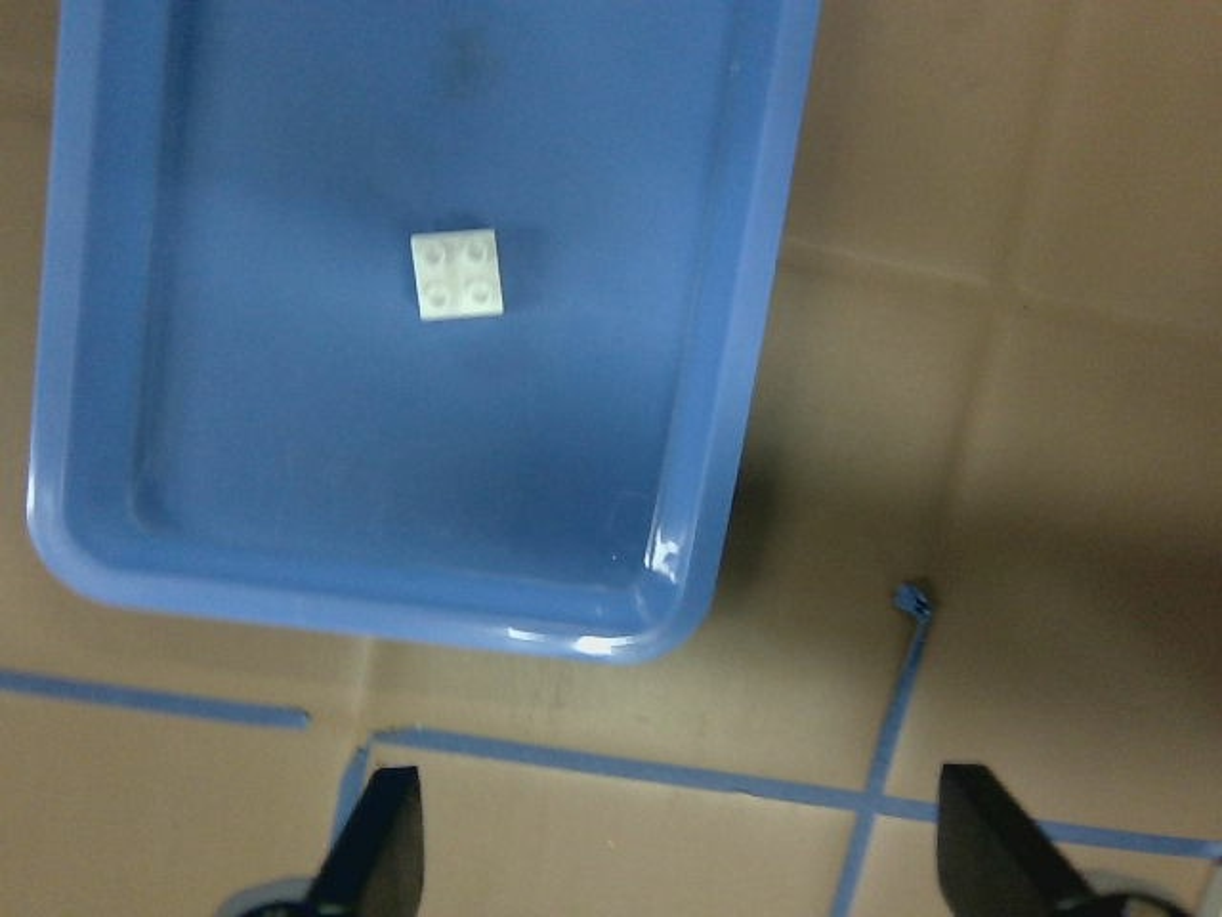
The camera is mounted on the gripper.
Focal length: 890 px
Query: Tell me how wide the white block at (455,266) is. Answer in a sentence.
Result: The physical width of the white block at (455,266) comes out to 0.031 m.
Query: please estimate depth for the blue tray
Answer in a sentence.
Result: The estimated depth of the blue tray from the camera is 0.364 m.
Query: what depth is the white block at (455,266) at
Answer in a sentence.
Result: The camera is separated from the white block at (455,266) by 0.341 m.
